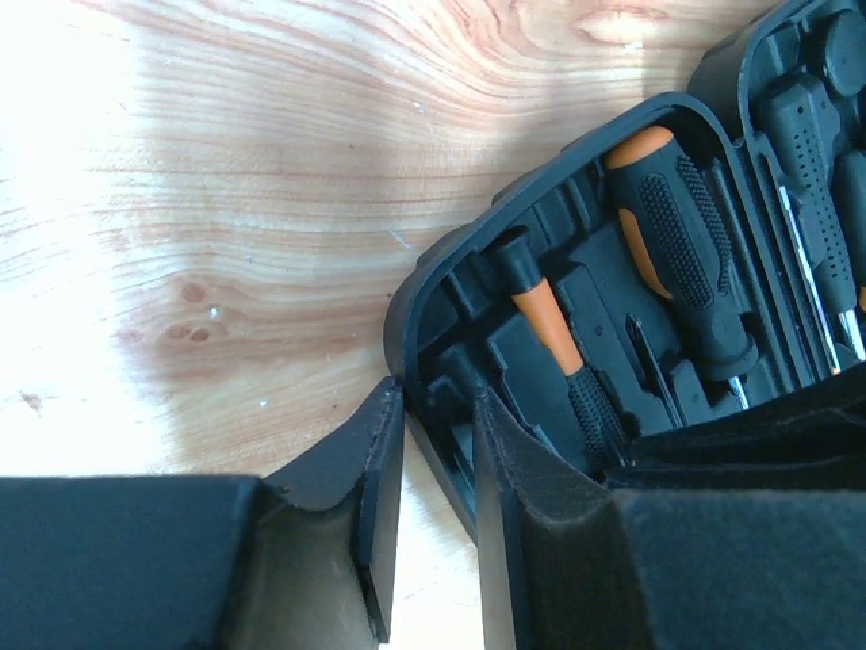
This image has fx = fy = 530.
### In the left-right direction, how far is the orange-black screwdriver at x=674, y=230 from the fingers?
Right by 2.9 inches

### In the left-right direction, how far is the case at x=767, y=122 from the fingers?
Right by 5.2 inches

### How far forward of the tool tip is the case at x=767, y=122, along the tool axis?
4.9 inches

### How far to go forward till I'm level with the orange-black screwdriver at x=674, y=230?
2.1 inches

